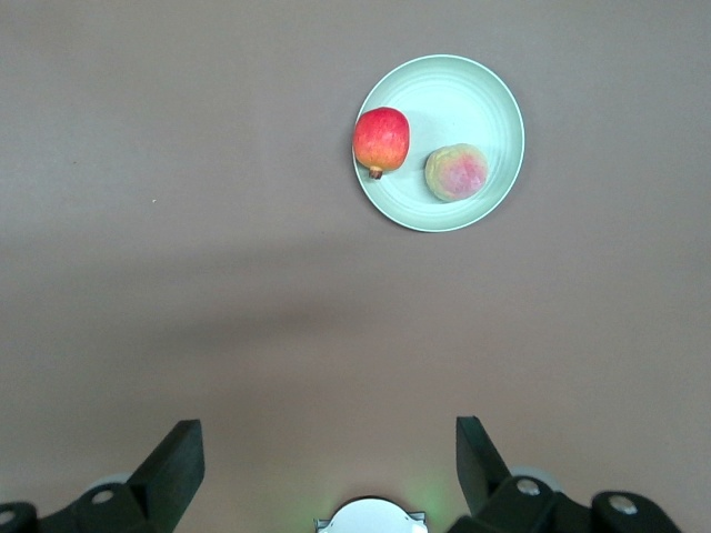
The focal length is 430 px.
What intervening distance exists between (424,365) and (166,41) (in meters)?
0.58

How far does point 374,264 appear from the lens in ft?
2.05

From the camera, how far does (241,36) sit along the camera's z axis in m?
0.56

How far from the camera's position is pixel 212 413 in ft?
2.24

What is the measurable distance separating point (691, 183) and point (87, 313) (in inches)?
35.21

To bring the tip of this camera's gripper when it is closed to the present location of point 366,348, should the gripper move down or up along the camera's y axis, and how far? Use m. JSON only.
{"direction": "down", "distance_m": 0.061}

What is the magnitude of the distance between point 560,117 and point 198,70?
0.49 meters

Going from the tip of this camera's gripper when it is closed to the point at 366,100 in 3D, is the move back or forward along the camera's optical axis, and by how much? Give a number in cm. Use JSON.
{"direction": "forward", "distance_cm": 38.2}

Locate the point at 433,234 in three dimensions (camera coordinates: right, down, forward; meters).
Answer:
(0.107, -0.048, 0.613)

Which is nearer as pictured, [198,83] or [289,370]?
[198,83]

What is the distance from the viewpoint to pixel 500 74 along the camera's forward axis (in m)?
0.56

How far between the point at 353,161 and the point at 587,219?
13.31 inches

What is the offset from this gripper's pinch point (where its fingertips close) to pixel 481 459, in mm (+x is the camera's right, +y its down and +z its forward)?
(45, -7, -45)

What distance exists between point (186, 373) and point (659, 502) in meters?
0.80

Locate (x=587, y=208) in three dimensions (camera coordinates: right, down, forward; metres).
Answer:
(0.321, -0.084, 0.600)

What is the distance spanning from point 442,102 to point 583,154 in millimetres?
207

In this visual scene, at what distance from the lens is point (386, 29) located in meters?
0.55

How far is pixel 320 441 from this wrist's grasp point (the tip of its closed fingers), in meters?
0.57

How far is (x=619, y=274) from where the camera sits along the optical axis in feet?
2.04

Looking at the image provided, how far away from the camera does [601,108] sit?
57.0cm

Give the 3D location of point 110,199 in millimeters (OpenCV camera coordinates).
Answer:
(-353, -98, 608)

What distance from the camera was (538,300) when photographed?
63.1 cm

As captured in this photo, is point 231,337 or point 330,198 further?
point 231,337

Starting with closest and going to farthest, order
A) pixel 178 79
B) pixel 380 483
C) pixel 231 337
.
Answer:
pixel 178 79
pixel 231 337
pixel 380 483

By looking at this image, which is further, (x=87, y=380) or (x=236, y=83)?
(x=87, y=380)

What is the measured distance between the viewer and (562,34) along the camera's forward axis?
551 millimetres

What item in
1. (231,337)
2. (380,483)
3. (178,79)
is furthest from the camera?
(380,483)
